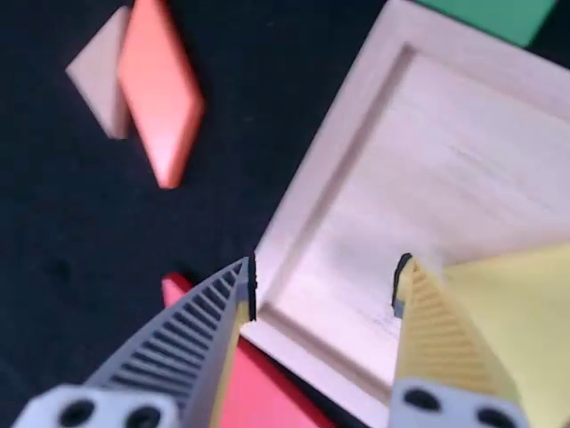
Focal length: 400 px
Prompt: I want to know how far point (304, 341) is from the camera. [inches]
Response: 5.9 in

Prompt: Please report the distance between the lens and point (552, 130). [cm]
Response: 11.9 cm

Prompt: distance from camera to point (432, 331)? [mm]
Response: 94 mm

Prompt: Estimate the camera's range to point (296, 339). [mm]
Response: 150 mm

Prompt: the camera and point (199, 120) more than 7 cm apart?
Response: Yes

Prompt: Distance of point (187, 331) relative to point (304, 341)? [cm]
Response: 6.8 cm

